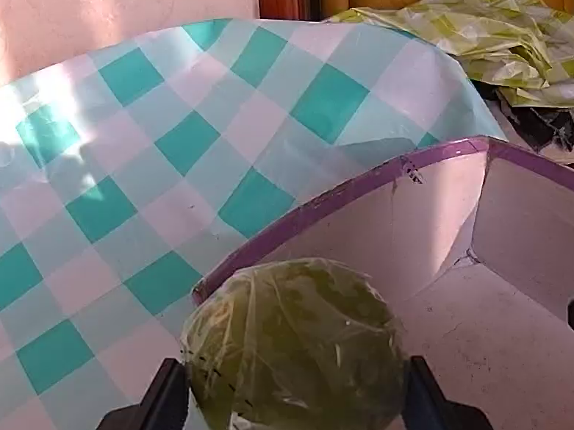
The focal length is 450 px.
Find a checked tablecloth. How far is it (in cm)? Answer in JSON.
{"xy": [4, 251], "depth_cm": 37.7}
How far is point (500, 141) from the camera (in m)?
0.282
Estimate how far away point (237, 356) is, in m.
0.098
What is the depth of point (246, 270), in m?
0.114
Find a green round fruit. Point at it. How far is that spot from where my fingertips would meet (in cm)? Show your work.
Where the fingertips would meet: pixel (294, 373), depth ≈ 13.1 cm
Green round fruit: pixel (295, 364), depth ≈ 9.5 cm
Forward = object depth - fingertip depth = 9.5 - 13.1 = -3.6 cm
Right of the fingertips ≈ 0.0 cm
Down from the fingertips ≈ -1.1 cm
Total distance = √(forward² + right² + down²) = √((-3.6)² + 0.0² + (-1.1)²) = 3.8 cm
